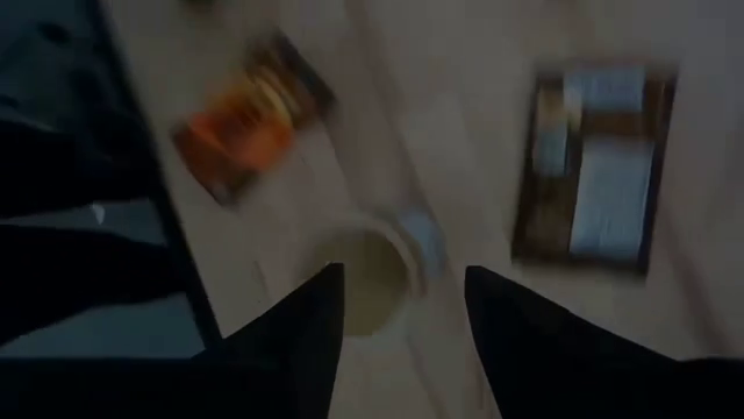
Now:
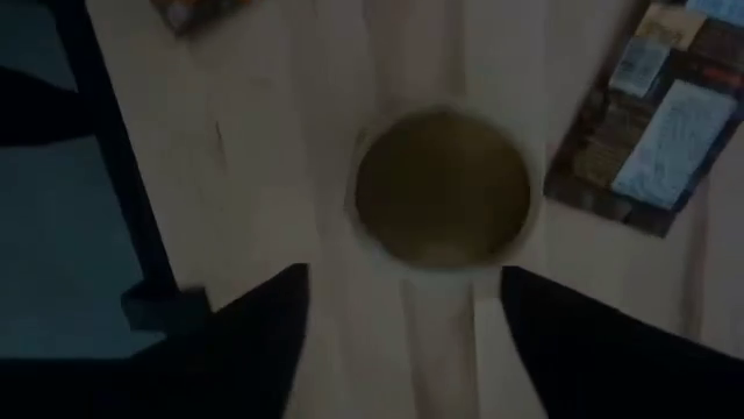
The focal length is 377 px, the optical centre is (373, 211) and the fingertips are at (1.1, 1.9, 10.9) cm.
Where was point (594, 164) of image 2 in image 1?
[546, 231]
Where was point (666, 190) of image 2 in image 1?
[625, 235]
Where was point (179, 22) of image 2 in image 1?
[222, 197]
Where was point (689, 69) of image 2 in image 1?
[591, 143]
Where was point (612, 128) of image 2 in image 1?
[547, 202]
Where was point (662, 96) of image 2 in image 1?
[578, 168]
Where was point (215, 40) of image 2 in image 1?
[248, 202]
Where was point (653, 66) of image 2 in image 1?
[559, 150]
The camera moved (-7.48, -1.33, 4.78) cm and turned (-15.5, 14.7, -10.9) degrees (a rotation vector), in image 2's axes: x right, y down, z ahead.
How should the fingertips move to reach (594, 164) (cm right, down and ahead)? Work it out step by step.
Match in image 1: (546, 231)
Lens distortion: small
Corrected for the turn = (546, 231) rotated by (15.5, -14.7, 10.9) degrees = (444, 152)
Parallax in x = 444 - 594 = -150 px
Pixels from centre = 444 - 373 = 71 px
Depth = (focal length * move right - pixels from centre * move ahead) / parallax = (377 * (-7.48) - 71 * 4.78) / (-150) = (-2819.96 - 339.38) / (-150) = -3159.34 / (-150) = 21.1 cm
Right of the camera = (x - centre x) * depth / focal length = (594 - 373) * 21.1 / 377 = 12.4 cm
Down from the camera = (y - centre y) * depth / focal length = (164 - 211) * 21.1 / 377 = -2.6 cm
From the fingertips = (right, down, depth) - fingertips = (12.4, -2.6, 21.1) - (1.1, 1.9, 10.9) = (11.3, -4.5, 10.2) cm
If I closed now, would that point be between the fingertips? no
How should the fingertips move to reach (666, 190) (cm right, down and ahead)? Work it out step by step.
Match in image 1: (625, 235)
Lens distortion: small
Corrected for the turn = (625, 235) rotated by (15.5, -14.7, 10.9) degrees = (505, 169)
Parallax in x = 505 - 666 = -161 px
Pixels from centre = 505 - 373 = 132 px
Depth = (focal length * move right - pixels from centre * move ahead) / parallax = (377 * (-7.48) - 132 * 4.78) / (-161) = (-2819.96 - 630.96) / (-161) = -3450.92 / (-161) = 21.4 cm
Right of the camera ≈ 16.8 cm
Down from the camera ≈ -1.2 cm
From the fingertips = (right, down, depth) - fingertips = (16.8, -1.2, 21.4) - (1.1, 1.9, 10.9) = (15.7, -3.1, 10.5) cm
If I closed now, would that point be between the fingertips? no
